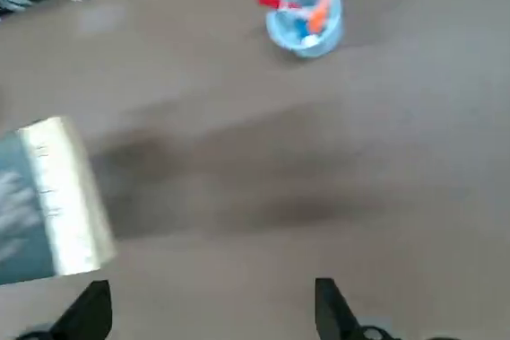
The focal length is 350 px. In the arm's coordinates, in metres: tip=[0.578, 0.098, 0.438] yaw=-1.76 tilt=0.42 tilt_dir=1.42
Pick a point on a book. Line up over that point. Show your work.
Book: at (28, 216)
Where the gripper would land: (342, 160)
Error right in the image ≈ -0.313 m
Error up in the image ≈ -0.042 m
Image right, in the arm's axes = (cos(yaw), sin(yaw)) = (cos(-1.76), sin(-1.76)) = (-0.188, -0.982)
Image up, in the arm's axes = (-sin(yaw), cos(yaw)) = (0.982, -0.188)
Move = error right * image right + error up * image up = -0.313 * (-0.188, -0.982) + (-0.042) * (0.982, -0.188) = (0.018, 0.315) m
Target = tip + move = (0.578, 0.098) + (0.018, 0.315) = (0.596, 0.413) m
Distance to move = sqrt(0.018^2 + 0.315^2) = 0.316 m
Already lined up (within 0.02 m)? 0.316 >= 0.02, so no
